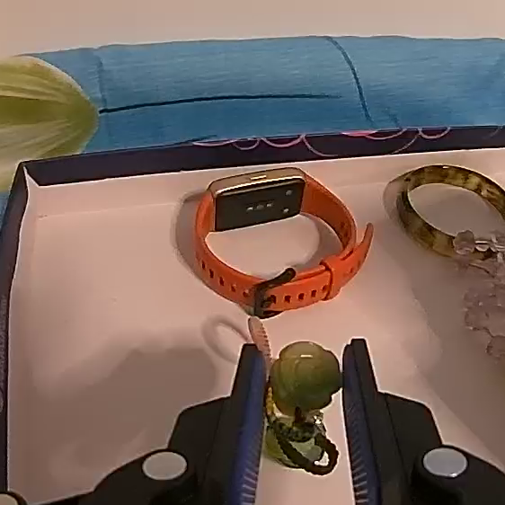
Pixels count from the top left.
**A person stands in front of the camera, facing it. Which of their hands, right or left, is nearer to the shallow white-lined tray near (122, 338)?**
right

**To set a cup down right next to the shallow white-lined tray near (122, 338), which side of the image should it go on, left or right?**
left

